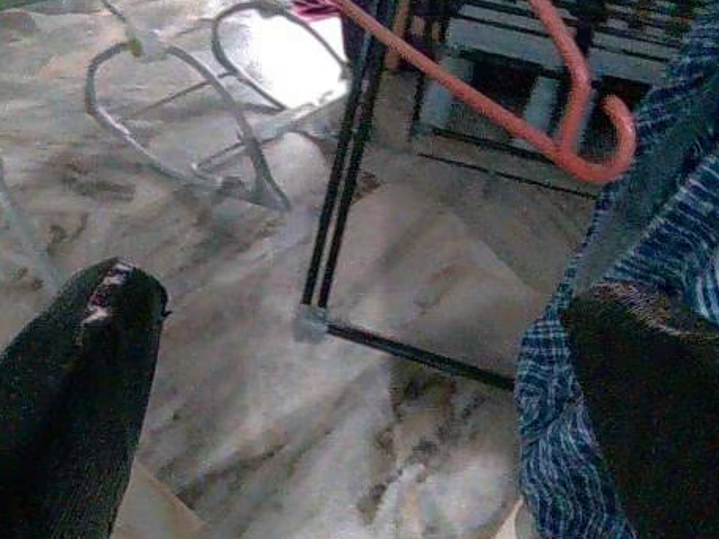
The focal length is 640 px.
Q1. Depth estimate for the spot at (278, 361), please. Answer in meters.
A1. 1.033 m

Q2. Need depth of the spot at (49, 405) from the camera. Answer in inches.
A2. 2.4 in

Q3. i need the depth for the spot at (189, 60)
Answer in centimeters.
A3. 125.0 cm

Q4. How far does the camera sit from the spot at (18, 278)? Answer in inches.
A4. 42.9 in

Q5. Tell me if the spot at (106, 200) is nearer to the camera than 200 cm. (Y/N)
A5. Y

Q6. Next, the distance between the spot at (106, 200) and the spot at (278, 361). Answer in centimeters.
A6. 54.8 cm

